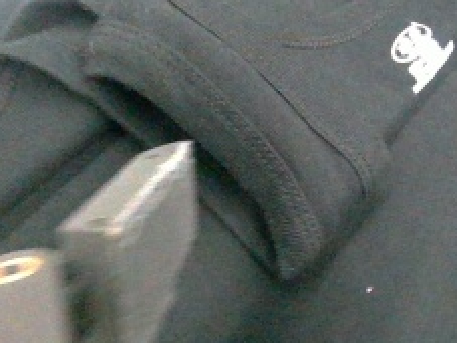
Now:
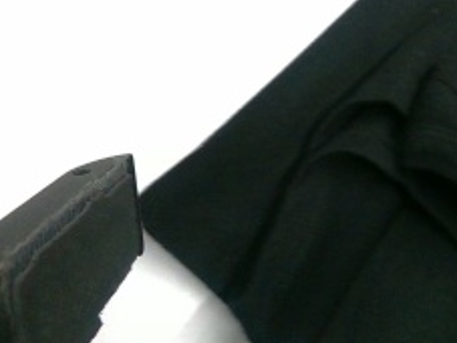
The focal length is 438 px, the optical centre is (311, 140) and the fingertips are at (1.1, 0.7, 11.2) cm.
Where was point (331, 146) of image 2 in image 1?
out of view
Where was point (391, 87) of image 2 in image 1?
out of view
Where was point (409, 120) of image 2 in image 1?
[97, 19]
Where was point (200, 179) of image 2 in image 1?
out of view
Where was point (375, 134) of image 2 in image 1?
[55, 36]
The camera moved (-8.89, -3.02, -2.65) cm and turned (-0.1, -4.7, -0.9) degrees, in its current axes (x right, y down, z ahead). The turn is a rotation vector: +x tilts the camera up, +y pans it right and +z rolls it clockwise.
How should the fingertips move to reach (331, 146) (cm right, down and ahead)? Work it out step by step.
In image 1: out of view, so can't triangulate
Estimated depth ≈ 16.0 cm
Right of the camera = (x - centre x) × depth / focal length = (331 - 311) × 16.0 / 438 = 0.7 cm
Down from the camera = (y - centre y) × depth / focal length = (146 - 140) × 16.0 / 438 = 0.2 cm
Offset = (right, down, depth) - fingertips = (0.7, 0.2, 16.0) - (1.1, 0.7, 11.2) = (-0.4, -0.5, 4.8) cm
Would closing now pinch that exact spot? no
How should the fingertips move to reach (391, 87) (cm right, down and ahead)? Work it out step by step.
In image 1: out of view, so can't triangulate
Estimated depth ≈ 16.8 cm
Right of the camera = (x - centre x) × depth / focal length = (391 - 311) × 16.8 / 438 = 3.1 cm
Down from the camera = (y - centre y) × depth / focal length = (87 - 140) × 16.8 / 438 = -2.0 cm
Offset = (right, down, depth) - fingertips = (3.1, -2.0, 16.8) - (1.1, 0.7, 11.2) = (2.0, -2.7, 5.6) cm
Would closing now pinch that exact spot? no
